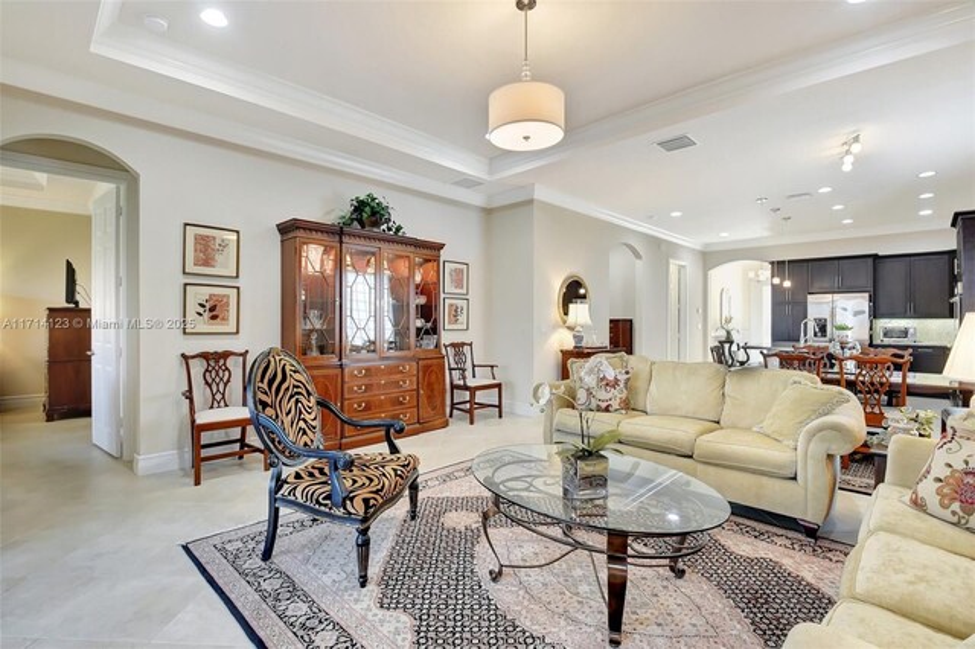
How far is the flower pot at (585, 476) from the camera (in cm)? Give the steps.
Endpoints: (562, 476), (608, 476)
True span ≈ 21.3 cm
Span in the image = 608 − 562 = 46 px
Focal length ≈ 450 px
Distance = focal length × true span / span in the image = 450 × 21.3 / 46 = 208.4 cm
